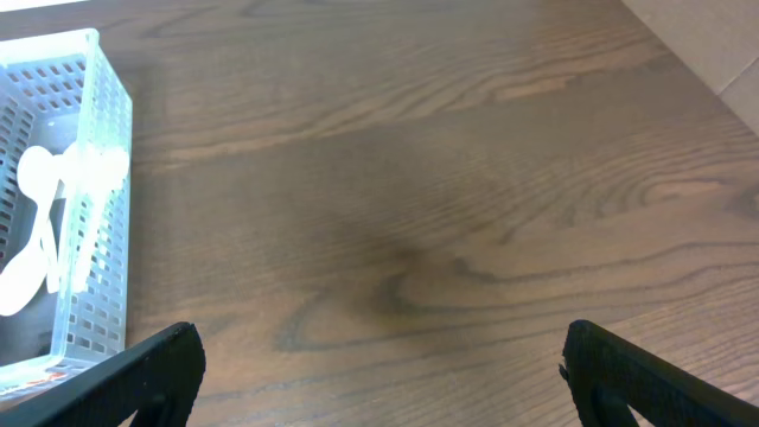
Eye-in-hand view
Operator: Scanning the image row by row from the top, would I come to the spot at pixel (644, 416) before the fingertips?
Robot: nope
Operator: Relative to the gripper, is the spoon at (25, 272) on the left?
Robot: yep
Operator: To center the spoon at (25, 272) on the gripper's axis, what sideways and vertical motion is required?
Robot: left by 12.5in, down by 4.7in
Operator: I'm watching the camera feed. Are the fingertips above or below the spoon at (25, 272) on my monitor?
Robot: below
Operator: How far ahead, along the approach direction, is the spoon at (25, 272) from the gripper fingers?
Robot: about 8.4in
